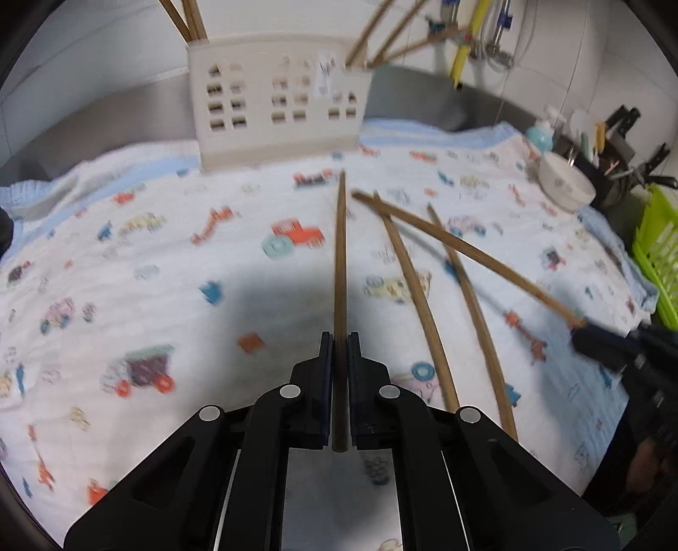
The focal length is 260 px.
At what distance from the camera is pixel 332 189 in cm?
23.5

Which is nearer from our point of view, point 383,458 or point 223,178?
point 383,458

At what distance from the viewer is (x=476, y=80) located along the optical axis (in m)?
0.391

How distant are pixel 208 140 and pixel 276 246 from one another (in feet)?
0.482

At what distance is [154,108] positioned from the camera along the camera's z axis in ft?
0.676

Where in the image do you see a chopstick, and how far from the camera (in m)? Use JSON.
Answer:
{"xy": [340, 263], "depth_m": 0.176}

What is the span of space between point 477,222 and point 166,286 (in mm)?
280

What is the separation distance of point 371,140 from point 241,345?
31.7 cm

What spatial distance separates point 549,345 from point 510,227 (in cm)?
14.5

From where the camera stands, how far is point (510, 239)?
0.232 metres

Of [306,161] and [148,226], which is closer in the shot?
[148,226]

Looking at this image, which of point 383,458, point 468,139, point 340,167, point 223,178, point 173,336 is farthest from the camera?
point 468,139

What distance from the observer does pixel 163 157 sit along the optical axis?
237 mm

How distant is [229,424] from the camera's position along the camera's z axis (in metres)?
0.068

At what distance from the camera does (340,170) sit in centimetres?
26.2

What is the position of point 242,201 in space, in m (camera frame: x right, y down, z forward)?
(-0.086, -0.063, 0.211)

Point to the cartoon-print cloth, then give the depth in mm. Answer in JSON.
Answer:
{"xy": [140, 296], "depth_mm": 138}

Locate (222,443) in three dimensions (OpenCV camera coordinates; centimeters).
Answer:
(-3.5, 5.0, 6.0)

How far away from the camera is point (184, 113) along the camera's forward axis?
233 mm
